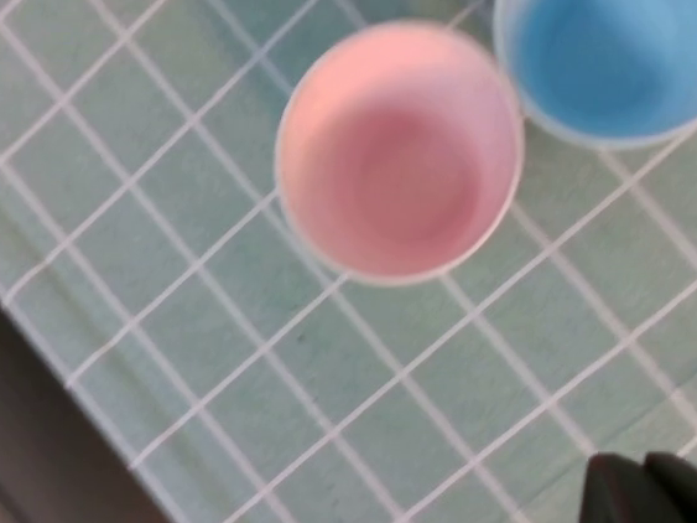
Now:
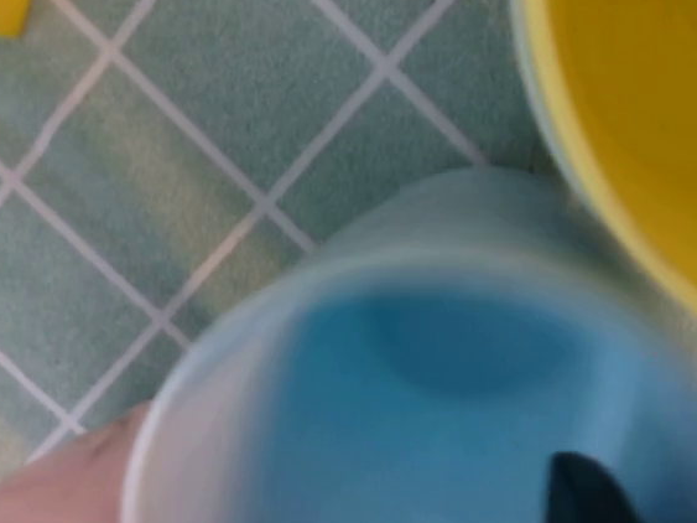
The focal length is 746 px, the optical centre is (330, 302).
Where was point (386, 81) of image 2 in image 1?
out of view
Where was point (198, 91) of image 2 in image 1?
out of view
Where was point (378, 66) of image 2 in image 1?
out of view
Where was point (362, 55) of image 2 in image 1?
out of view
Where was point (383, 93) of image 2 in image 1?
out of view
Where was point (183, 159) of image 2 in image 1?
out of view
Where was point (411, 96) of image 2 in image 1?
out of view
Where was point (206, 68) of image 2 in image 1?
out of view
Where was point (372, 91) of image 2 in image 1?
out of view
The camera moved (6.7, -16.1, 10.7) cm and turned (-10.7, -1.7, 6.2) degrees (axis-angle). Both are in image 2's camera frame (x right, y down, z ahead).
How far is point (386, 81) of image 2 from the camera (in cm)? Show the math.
Same point in image 1: out of view, so can't triangulate
Depth by eye ~ 17.0 cm
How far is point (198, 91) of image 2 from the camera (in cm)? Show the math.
Same point in image 1: out of view, so can't triangulate
Depth by eye ~ 17.7 cm
